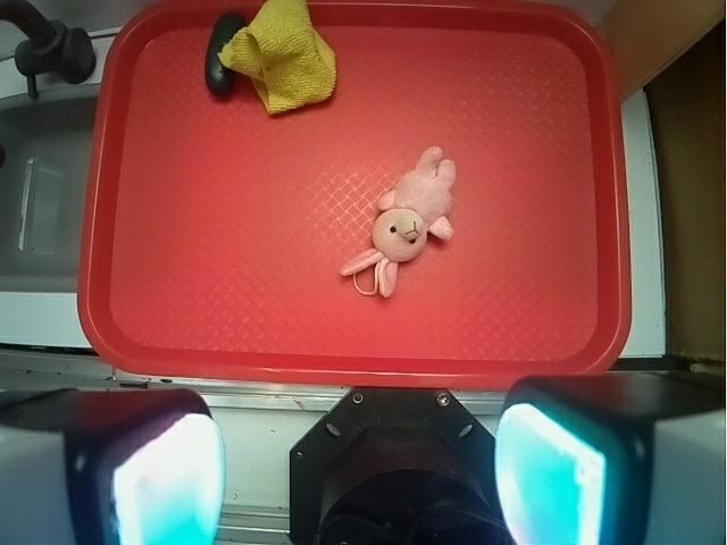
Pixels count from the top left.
<question>Estimate the distance that separates the spot at pixel (x=406, y=66) and the spot at pixel (x=411, y=340).
A) 15 cm B) 21 cm</question>
<answer>B) 21 cm</answer>
<question>Would you say the spot at pixel (x=128, y=139) sits under 40 cm away from the camera?
A) No B) Yes</question>
<answer>B) Yes</answer>
<question>Estimate, in the real 3D scene, the distance from the spot at pixel (x=478, y=173) to the spot at pixel (x=514, y=343).
A) 8 cm B) 13 cm C) 5 cm</question>
<answer>B) 13 cm</answer>
<question>What is the depth value of the spot at pixel (x=631, y=284)?
A) 12 cm B) 26 cm</question>
<answer>B) 26 cm</answer>
